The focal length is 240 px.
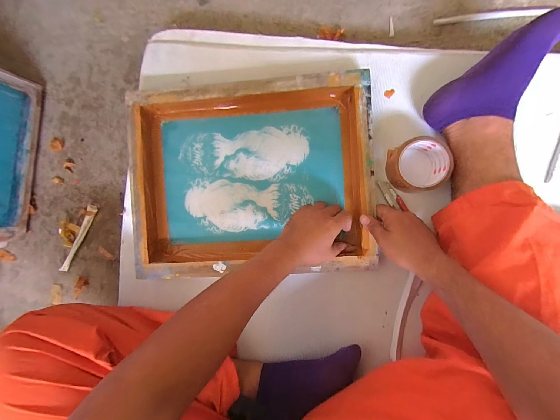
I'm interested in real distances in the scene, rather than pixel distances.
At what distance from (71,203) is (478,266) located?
0.820 metres

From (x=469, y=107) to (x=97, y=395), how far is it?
596 mm

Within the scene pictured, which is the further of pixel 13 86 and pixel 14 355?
pixel 13 86

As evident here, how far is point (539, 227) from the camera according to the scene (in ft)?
1.083

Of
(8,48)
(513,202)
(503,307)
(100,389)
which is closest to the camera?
(100,389)

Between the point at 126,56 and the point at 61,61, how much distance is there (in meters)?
0.171

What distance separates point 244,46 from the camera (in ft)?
1.568

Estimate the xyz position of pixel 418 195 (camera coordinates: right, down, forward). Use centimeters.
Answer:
(25.5, -2.8, 44.7)

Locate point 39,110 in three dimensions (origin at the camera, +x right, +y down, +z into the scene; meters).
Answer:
(-0.560, -0.231, 0.567)

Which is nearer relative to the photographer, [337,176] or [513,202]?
[513,202]

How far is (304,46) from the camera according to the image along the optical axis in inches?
18.63

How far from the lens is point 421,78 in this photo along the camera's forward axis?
45.3 centimetres

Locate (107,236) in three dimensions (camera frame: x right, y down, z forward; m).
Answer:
(-0.407, 0.063, 0.575)

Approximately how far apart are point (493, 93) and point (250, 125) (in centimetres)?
39.7

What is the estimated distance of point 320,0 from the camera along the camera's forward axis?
1.740 feet

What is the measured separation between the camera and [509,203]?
34.8 centimetres

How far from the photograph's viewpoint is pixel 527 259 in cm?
31.9

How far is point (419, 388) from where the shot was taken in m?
0.336

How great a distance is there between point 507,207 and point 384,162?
191 millimetres

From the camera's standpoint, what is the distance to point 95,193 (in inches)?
22.59

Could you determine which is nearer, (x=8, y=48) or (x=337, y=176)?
(x=337, y=176)

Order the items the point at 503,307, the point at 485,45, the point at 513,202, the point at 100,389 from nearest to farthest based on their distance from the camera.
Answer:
the point at 100,389 → the point at 503,307 → the point at 513,202 → the point at 485,45

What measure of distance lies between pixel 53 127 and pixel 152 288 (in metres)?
0.452
